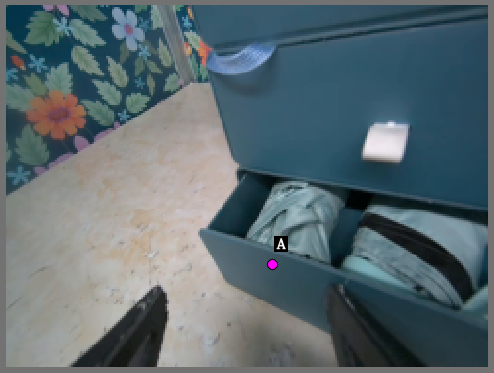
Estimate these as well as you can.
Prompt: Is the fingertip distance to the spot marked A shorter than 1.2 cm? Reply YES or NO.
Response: NO

